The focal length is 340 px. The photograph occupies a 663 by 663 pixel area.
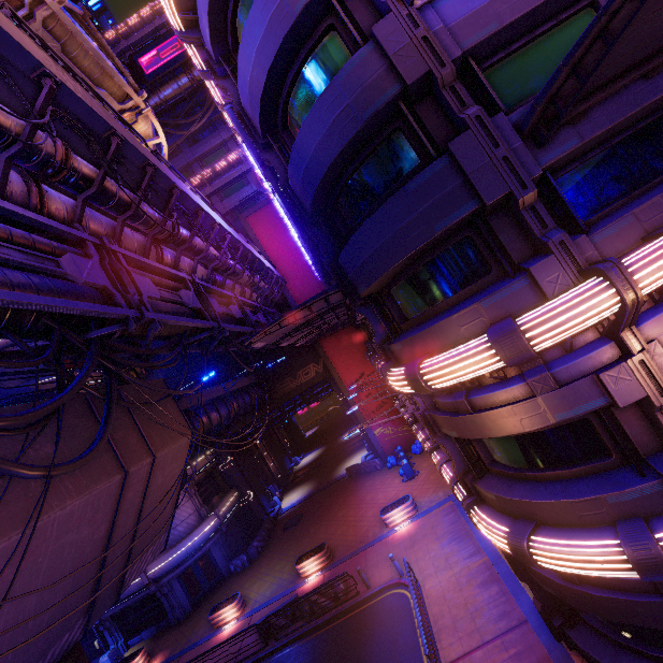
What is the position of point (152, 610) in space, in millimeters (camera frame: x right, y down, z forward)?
(-13249, 20605, 25522)

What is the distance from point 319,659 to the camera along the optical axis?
1491cm

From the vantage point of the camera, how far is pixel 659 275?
6.05 m

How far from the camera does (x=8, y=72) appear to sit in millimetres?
6581

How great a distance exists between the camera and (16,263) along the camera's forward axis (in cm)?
618

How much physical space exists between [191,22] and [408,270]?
433 inches

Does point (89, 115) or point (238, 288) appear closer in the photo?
point (89, 115)

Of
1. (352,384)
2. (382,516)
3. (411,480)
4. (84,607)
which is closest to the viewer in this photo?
(84,607)

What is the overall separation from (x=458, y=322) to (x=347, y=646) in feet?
50.5

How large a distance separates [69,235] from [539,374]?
10.9 meters

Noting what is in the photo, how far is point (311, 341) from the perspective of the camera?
28.2m

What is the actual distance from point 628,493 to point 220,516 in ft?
94.9

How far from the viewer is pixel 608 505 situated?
7.10 meters

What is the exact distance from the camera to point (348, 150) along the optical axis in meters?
8.28

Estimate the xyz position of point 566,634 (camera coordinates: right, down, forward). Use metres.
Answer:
(6.64, 8.55, 9.79)

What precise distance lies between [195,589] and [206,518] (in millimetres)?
4708

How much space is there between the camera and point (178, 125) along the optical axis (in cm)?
4114

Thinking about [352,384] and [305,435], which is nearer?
[352,384]

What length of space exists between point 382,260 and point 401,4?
523 cm

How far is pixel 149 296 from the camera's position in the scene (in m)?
9.84

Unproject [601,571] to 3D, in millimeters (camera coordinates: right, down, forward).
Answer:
(5357, 4758, 6881)

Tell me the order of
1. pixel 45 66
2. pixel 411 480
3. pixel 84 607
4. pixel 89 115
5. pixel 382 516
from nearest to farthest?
pixel 45 66
pixel 89 115
pixel 84 607
pixel 382 516
pixel 411 480
